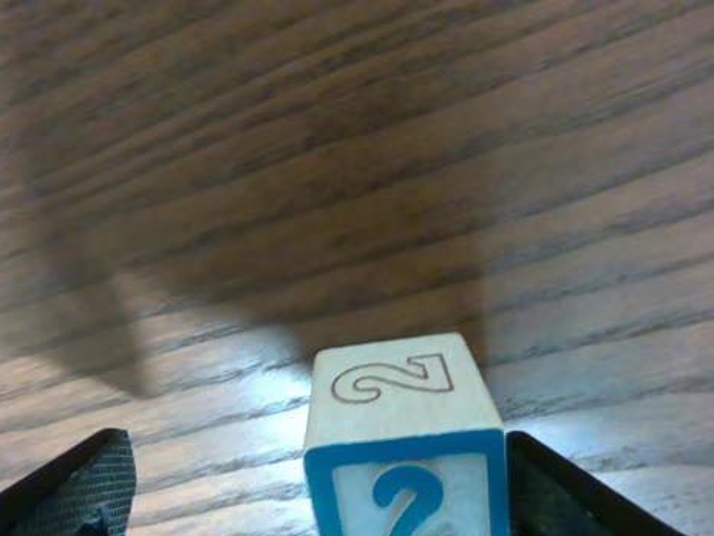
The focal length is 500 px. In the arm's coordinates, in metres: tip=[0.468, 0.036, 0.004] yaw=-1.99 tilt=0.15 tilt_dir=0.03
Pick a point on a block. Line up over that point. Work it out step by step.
Block: pixel (404, 457)
Spot straight below the gripper: (304, 456)
Offset right in the image ≈ 0.016 m
Offset up in the image ≈ 0.014 m
Image right, in the arm's axes = (cos(yaw), sin(yaw)) = (cos(-1.99), sin(-1.99)) = (-0.407, -0.913)
Image up, in the arm's axes = (-sin(yaw), cos(yaw)) = (0.913, -0.407)
Move = offset right * image right + offset up * image up = 0.016 * (-0.407, -0.913) + 0.014 * (0.913, -0.407) = (0.006, -0.020) m
Goal = tip + move = (0.468, 0.036) + (0.006, -0.020) = (0.474, 0.016) m
Distance to move = sqrt(0.006^2 + (-0.020)^2) = 0.021 m
Already lined up (within 0.02 m)? 0.021 >= 0.02, so no
